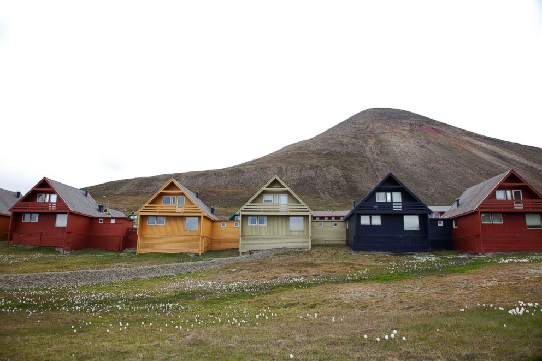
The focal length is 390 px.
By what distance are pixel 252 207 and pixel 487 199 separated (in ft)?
88.6

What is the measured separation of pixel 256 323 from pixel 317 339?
3.75 metres

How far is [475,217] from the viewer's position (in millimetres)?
42594

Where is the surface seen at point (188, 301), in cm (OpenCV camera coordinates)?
(-449, 655, 2108)

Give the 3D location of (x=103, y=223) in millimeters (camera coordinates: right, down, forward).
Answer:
(-23366, 5946, 54188)

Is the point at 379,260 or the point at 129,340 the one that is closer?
the point at 129,340

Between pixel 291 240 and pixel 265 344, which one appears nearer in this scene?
pixel 265 344

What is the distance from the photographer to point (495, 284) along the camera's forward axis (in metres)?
19.5

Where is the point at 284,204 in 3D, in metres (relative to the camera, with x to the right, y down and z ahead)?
(1.77, 3.06, 49.47)

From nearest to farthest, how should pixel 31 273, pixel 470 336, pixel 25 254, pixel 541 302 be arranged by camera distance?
1. pixel 470 336
2. pixel 541 302
3. pixel 31 273
4. pixel 25 254

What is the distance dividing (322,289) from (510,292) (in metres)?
9.42

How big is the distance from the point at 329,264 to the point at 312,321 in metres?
19.9

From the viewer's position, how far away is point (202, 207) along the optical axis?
170 feet

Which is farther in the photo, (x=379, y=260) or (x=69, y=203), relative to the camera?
(x=69, y=203)

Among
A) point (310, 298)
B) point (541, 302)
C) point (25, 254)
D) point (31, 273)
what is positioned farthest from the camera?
point (25, 254)

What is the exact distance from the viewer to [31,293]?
23141 millimetres

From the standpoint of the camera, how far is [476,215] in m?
42.4

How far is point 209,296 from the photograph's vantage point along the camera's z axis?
882 inches

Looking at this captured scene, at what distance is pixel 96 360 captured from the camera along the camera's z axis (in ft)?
34.7

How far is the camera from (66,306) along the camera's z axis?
19484 mm

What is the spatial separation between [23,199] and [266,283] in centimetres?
4057

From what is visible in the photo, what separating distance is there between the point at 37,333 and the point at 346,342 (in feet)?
35.1

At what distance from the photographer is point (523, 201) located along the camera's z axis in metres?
42.0
